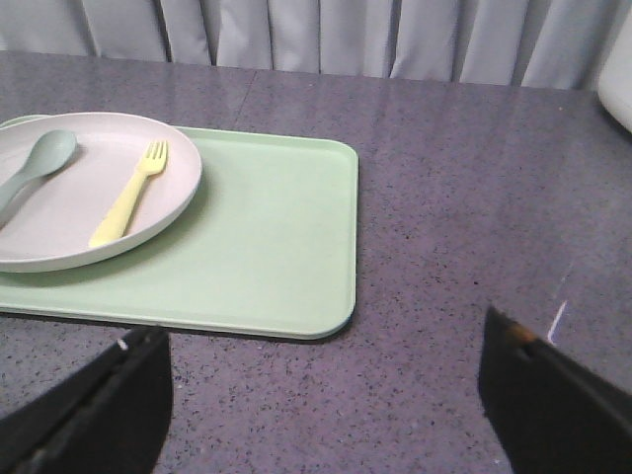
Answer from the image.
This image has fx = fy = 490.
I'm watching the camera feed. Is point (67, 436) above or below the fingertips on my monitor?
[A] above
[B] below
B
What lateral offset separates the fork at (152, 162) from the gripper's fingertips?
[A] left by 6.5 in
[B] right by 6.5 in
A
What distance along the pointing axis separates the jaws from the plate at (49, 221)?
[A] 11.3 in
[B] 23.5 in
A
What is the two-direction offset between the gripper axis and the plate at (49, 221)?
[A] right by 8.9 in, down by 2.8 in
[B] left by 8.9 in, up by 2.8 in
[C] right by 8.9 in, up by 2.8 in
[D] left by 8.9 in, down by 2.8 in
D
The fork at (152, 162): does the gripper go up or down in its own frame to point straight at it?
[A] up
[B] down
B
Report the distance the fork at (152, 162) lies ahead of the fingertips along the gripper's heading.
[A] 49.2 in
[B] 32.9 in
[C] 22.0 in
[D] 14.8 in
D
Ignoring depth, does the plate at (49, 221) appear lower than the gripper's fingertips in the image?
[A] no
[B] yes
A
